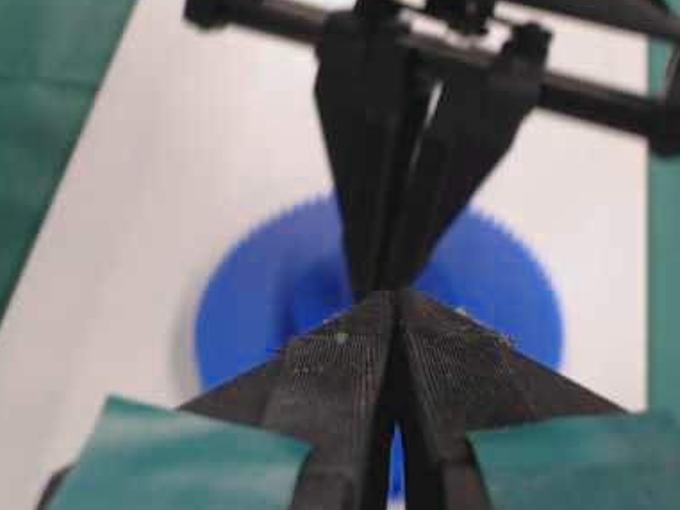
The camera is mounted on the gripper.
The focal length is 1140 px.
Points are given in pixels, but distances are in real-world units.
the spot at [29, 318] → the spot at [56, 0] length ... 15.6 centimeters
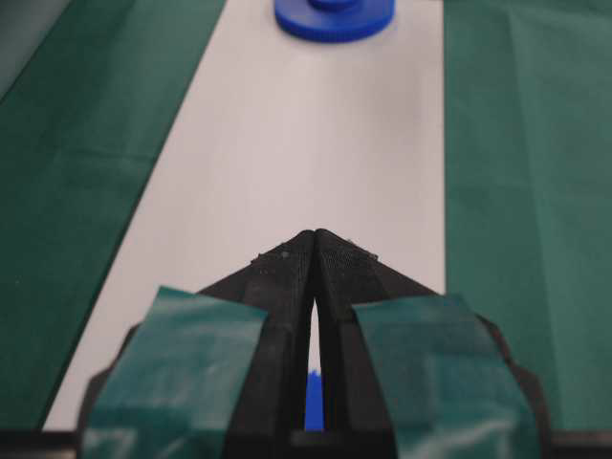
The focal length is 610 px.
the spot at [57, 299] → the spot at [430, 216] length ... 22.5 centimeters
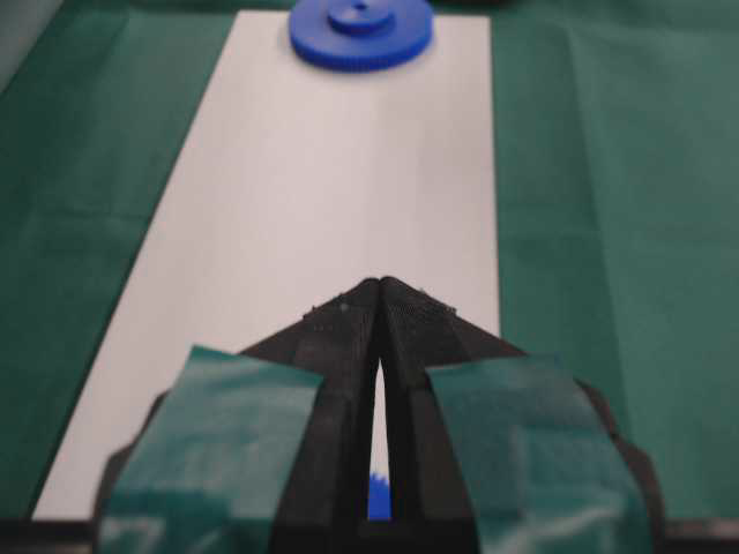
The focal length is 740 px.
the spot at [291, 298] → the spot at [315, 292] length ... 1.2 centimeters
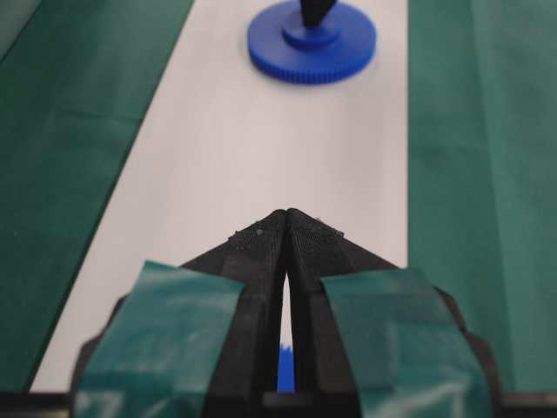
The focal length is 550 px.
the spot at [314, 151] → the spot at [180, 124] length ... 10.2 centimeters
